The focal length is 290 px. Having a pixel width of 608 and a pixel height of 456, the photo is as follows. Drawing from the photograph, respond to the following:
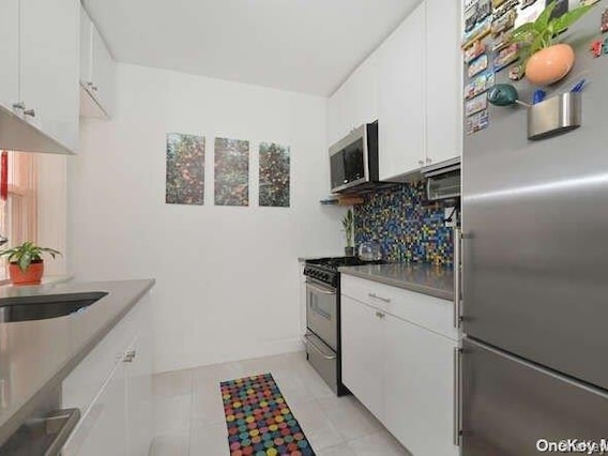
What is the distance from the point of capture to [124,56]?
230 cm

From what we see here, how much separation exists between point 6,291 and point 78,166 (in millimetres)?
1322

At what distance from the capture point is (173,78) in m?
2.54

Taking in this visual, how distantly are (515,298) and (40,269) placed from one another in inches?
89.8

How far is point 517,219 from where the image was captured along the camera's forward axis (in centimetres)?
97

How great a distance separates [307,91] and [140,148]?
1651mm

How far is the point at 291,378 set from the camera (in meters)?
2.37

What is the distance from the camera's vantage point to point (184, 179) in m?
2.57

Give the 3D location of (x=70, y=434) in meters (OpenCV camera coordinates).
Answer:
(-0.48, 0.43, 0.59)

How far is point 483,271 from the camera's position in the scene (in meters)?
1.09

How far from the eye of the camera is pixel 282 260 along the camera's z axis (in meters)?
2.89

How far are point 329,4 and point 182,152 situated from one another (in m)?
1.61

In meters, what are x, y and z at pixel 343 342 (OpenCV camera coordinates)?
(0.28, 0.81, 2.07)

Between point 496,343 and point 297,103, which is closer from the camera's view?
point 496,343

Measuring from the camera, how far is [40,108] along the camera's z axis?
3.74 ft

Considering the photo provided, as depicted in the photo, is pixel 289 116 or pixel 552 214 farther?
pixel 289 116

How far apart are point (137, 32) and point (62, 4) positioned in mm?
763

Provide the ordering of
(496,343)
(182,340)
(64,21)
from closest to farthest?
(496,343) < (64,21) < (182,340)

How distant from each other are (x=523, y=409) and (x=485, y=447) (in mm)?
263

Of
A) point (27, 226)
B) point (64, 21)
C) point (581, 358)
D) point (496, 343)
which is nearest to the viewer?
point (581, 358)

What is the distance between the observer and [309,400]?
205 cm

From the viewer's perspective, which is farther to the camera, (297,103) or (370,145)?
(297,103)

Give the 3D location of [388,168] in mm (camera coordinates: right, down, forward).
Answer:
(581, -411, 2010)
